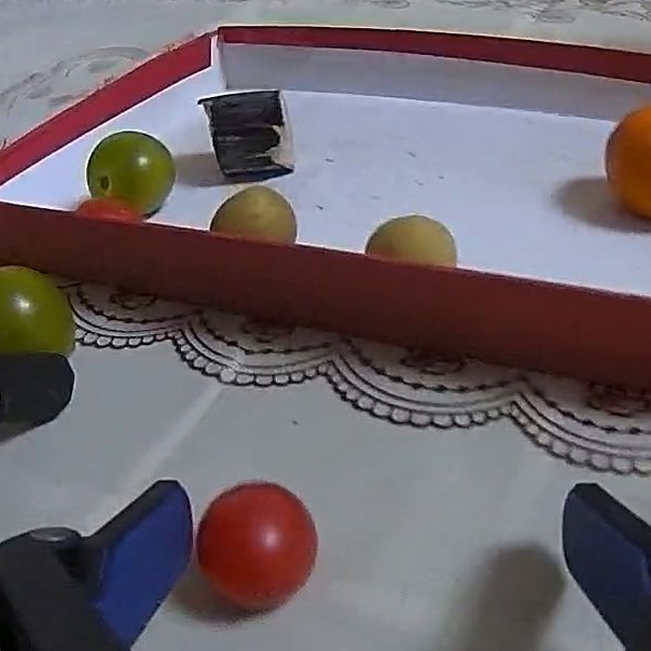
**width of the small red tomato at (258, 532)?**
2.5 cm.

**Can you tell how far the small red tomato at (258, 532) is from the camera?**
15.4 cm.

